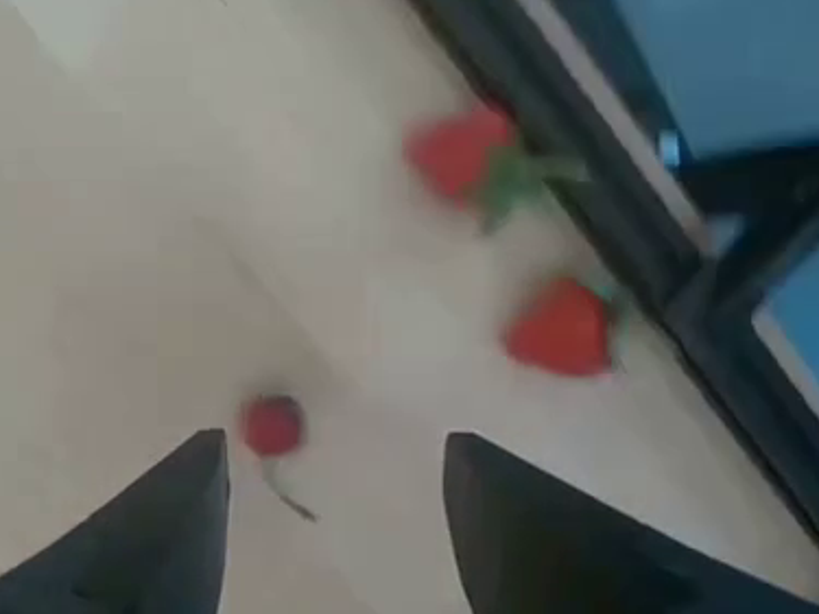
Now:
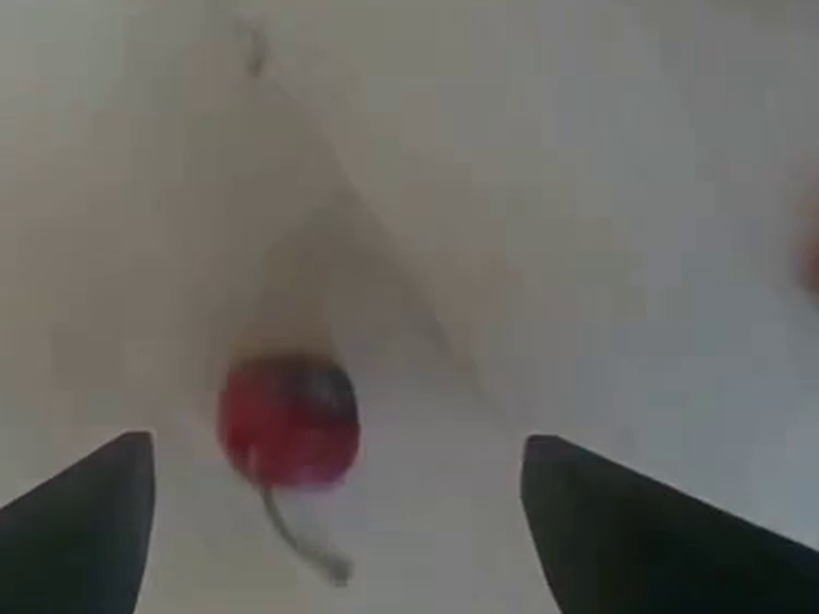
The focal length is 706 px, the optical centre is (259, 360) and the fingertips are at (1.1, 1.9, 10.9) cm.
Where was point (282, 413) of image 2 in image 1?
[272, 426]
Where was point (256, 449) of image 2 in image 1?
[262, 443]
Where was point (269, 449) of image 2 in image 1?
[268, 442]
